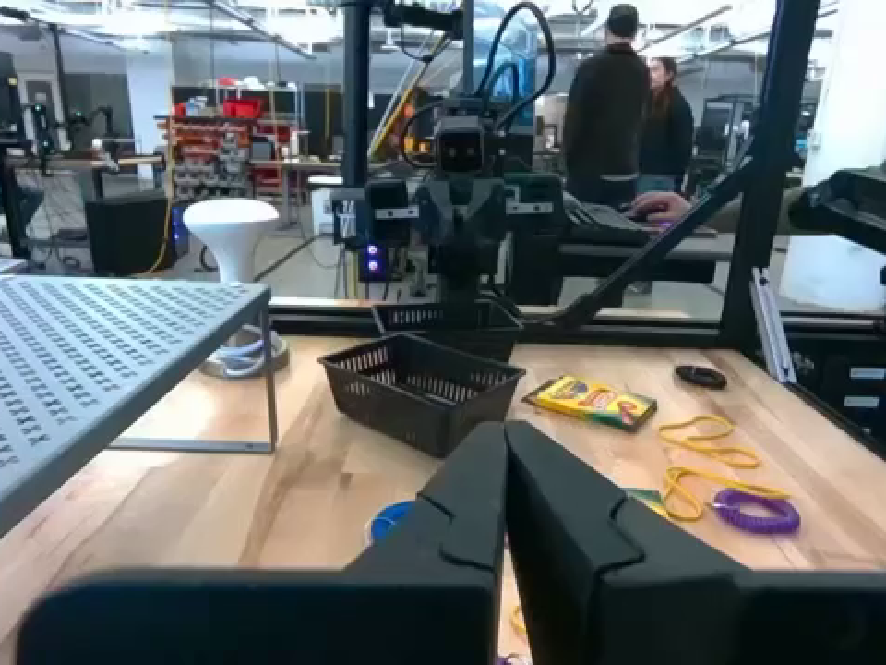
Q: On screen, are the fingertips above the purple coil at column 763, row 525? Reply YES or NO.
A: YES.
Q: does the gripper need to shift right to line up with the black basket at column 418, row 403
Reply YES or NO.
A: NO.
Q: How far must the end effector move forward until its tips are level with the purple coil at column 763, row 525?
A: Roughly 24.1 cm ahead of the tips.
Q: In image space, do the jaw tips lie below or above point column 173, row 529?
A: The jaw tips appear above point column 173, row 529 in the picture.
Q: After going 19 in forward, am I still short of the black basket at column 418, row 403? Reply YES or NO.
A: NO.
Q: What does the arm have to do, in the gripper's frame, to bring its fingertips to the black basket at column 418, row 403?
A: It's 3.7 cm left, 15.9 cm down and 34.2 cm forward in the gripper's frame.
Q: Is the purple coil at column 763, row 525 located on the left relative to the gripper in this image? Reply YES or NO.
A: NO.
